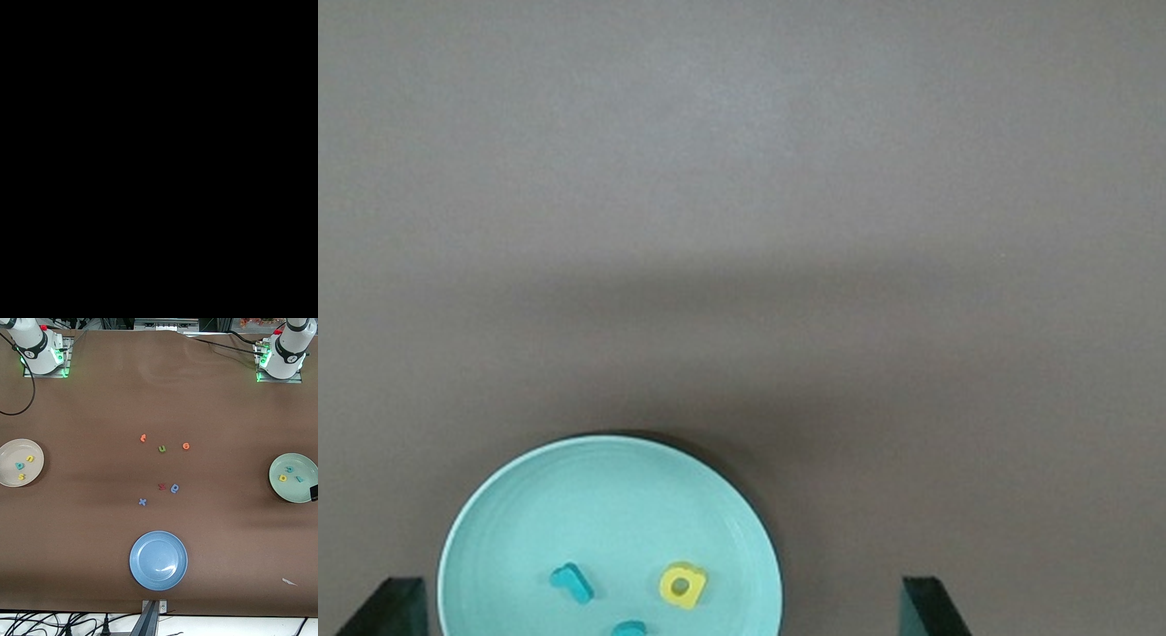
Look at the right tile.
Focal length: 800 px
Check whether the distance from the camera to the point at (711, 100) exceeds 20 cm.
yes
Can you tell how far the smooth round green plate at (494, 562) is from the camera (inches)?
roughly 18.6 in
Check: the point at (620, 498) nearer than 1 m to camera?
yes
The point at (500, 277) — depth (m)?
roughly 0.453 m
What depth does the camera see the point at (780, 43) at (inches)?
roughly 17.2 in
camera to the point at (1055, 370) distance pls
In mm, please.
roughly 472 mm
